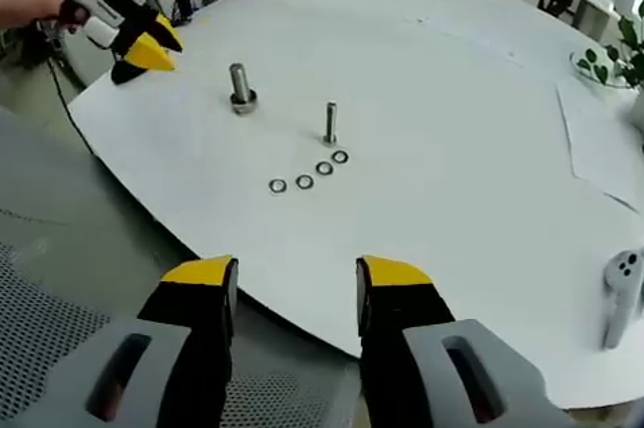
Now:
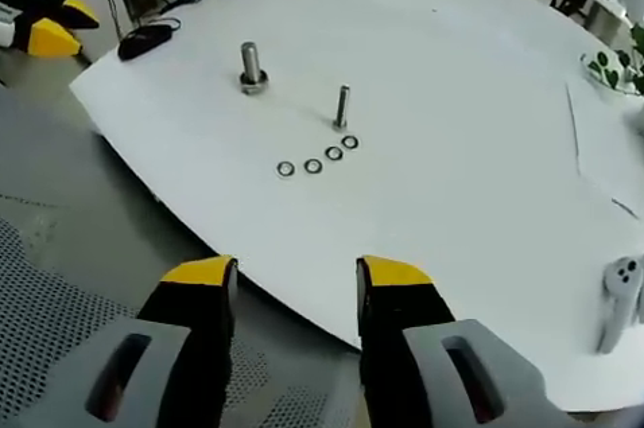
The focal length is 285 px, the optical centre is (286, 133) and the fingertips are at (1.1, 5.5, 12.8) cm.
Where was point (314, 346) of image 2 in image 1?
[313, 357]
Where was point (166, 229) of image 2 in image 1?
[162, 245]
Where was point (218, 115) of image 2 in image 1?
[209, 136]
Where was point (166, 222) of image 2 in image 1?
[162, 239]
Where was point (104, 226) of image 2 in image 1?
[101, 243]
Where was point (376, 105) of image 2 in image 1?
[365, 118]
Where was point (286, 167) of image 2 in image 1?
[278, 184]
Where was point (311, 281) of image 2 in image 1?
[308, 294]
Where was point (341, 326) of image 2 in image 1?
[339, 337]
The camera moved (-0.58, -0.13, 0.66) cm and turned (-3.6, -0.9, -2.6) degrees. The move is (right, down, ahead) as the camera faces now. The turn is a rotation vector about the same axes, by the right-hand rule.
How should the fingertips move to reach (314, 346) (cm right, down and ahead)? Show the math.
Match in image 1: (313, 357)
Lens distortion: too large to triangulate
Depth by eye ~ 18.8 cm
Right of the camera ~ 2.3 cm
Down from the camera ~ 17.8 cm
From the fingertips = (right, down, depth) - fingertips = (2.3, 17.8, 18.8) - (1.1, 5.5, 12.8) = (1.2, 12.3, 6.0) cm
Between the fingers? no
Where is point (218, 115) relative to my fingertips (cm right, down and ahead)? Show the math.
Match in image 1: (209, 136)
Lens distortion: small
Without the rotation = (209, 136) rotated by (3.6, 0.9, 2.6) degrees = (214, 115)
Shift in x = 214 - 218 = -4 px, too small to triangulate
Depth by eye ~ 35.0 cm
Right of the camera ~ -8.5 cm
Down from the camera ~ -2.3 cm
From the fingertips = (right, down, depth) - fingertips = (-8.5, -2.3, 35.0) - (1.1, 5.5, 12.8) = (-9.6, -7.8, 22.2) cm
Between the fingers? no
